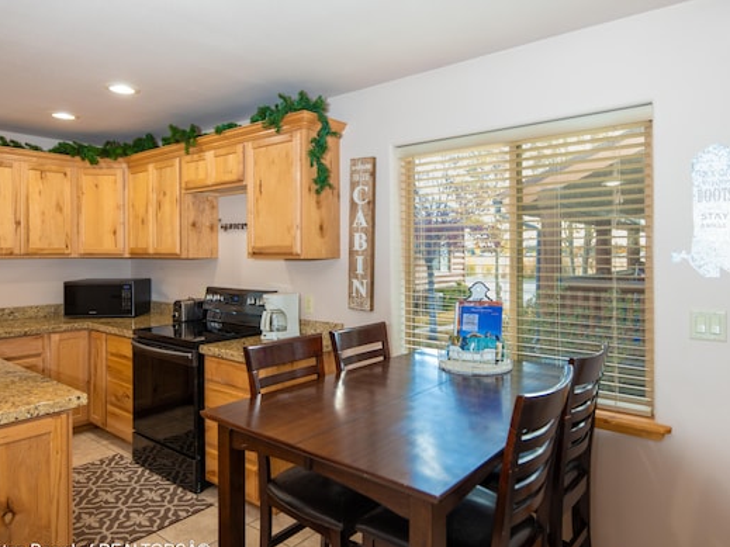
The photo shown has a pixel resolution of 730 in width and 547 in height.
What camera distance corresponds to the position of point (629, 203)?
2.19 m

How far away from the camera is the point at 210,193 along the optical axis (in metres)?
3.77

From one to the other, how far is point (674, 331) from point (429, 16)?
165 centimetres

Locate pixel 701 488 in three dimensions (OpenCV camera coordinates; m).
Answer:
(1.34, 0.86, 1.96)

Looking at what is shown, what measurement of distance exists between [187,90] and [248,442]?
2310 mm

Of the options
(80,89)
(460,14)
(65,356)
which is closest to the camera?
(460,14)

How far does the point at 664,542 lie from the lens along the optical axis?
2046 millimetres

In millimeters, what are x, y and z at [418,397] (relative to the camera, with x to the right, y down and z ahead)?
(197, 454, 1841)

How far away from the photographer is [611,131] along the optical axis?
88.0 inches

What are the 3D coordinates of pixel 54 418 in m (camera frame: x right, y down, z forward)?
(-1.06, 0.50, 1.75)

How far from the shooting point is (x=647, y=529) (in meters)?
2.08

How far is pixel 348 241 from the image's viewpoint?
3.13m

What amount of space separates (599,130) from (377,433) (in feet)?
5.59

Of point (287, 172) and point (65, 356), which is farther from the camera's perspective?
point (65, 356)

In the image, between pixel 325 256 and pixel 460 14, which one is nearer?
pixel 460 14

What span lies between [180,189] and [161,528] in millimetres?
2236

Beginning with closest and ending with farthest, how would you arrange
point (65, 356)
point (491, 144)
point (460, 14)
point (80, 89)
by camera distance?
1. point (460, 14)
2. point (491, 144)
3. point (80, 89)
4. point (65, 356)

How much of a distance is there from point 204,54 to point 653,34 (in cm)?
204

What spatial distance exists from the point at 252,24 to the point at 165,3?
350 millimetres

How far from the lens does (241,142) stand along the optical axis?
328 cm

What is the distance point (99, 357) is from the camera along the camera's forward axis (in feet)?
12.7

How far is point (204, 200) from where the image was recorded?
3.89 meters

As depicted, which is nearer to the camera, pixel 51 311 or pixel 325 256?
pixel 325 256
